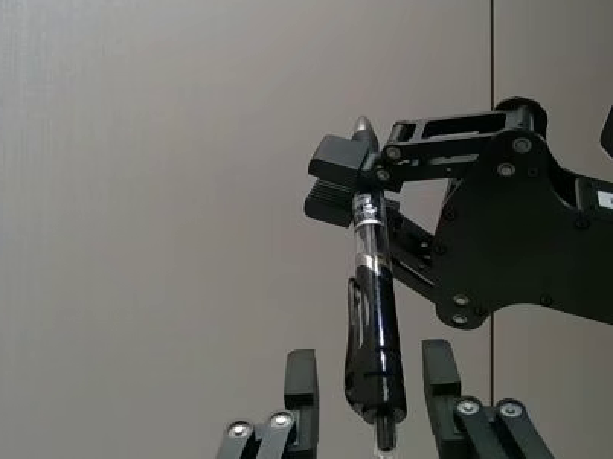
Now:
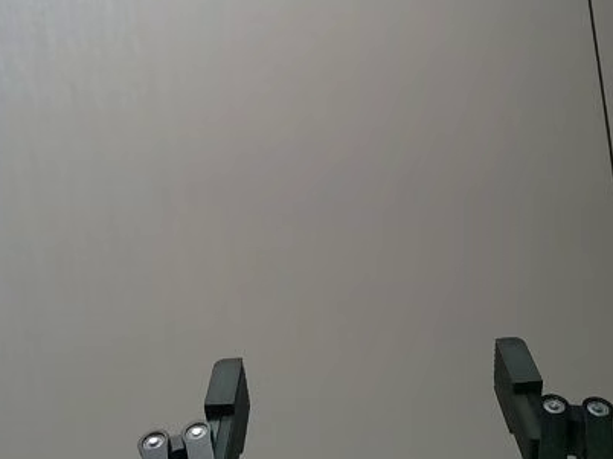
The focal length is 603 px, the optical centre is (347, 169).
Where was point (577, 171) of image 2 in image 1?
hidden
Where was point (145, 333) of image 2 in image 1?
out of view
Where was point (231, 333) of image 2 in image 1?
[50, 249]
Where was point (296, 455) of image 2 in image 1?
[102, 392]
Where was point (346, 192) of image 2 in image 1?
[207, 134]
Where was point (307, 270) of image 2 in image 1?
[149, 203]
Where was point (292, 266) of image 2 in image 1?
[133, 194]
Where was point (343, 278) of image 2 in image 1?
[189, 219]
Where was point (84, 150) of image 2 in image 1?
out of view
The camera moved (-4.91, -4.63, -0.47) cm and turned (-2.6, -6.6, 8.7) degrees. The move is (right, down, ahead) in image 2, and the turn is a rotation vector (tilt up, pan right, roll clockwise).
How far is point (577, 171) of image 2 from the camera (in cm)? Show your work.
In image 1: hidden, so can't triangulate
Depth: about 53.4 cm
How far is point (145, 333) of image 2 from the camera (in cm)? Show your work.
In image 1: out of view, so can't triangulate
Depth: about 32.8 cm
